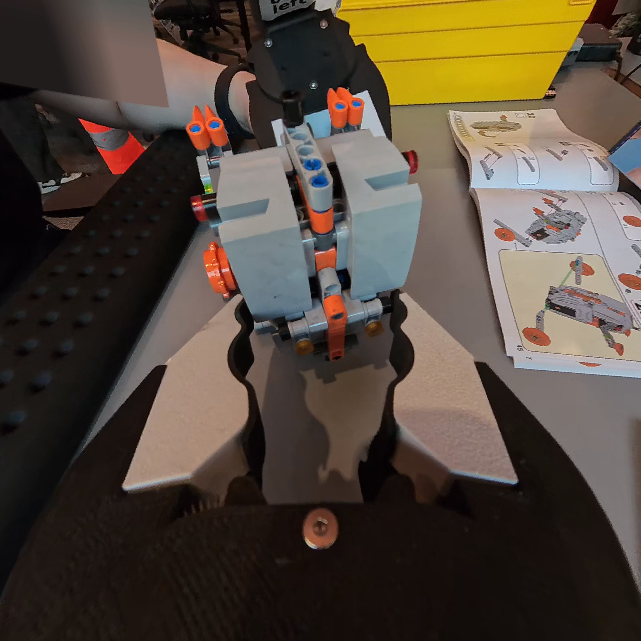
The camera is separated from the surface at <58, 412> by 16 cm.
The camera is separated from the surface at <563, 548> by 5 cm.
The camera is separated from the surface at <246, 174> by 10 cm.
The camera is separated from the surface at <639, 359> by 17 cm.
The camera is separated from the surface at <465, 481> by 6 cm.
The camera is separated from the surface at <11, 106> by 104 cm.
